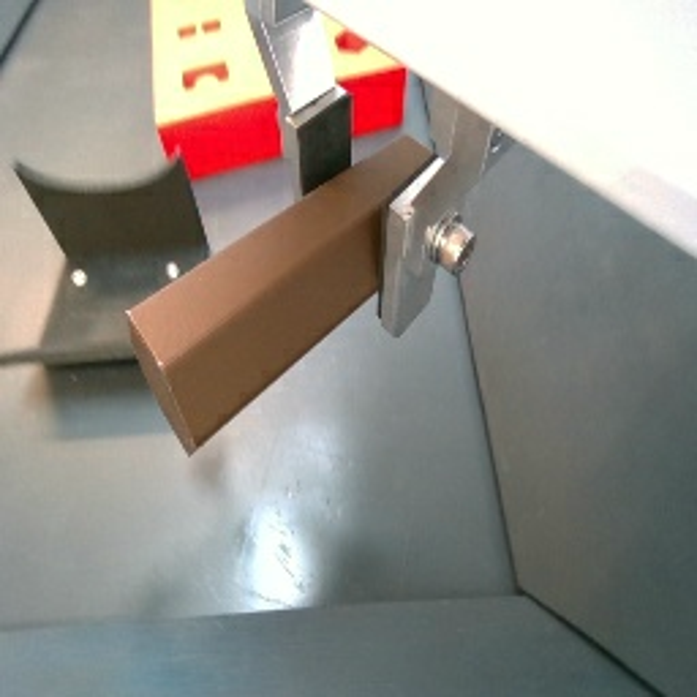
(1) If you measured straight from the spot at <654, 662> to the spot at <368, 186> with a ruler, what would you get?
Solution: 19.3 cm
(2) Between the spot at <36, 151> and the spot at <140, 219>, how far is it?
Solution: 19.5 cm
(3) Need depth of the spot at <36, 151> from the camera.
Solution: 42.9 cm
(4) Is it more than 9 cm from the camera to the spot at <654, 662>? Answer yes or no.
Solution: yes
(5) does the camera sit more than 44 cm from the spot at <338, 450>
Answer yes or no.
Solution: no
